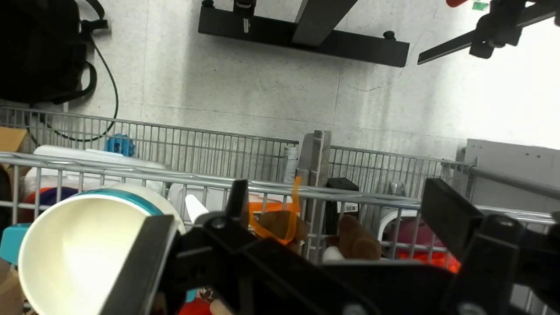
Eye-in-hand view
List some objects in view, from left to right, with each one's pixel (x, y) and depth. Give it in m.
black backpack: [43, 43], 0.825 m
white bowl: [71, 258], 0.311 m
blue plastic toy: [122, 144], 0.984 m
brown plush toy: [277, 222], 0.308 m
white plastic bottle: [290, 153], 0.880 m
brown plush toy: [353, 241], 0.298 m

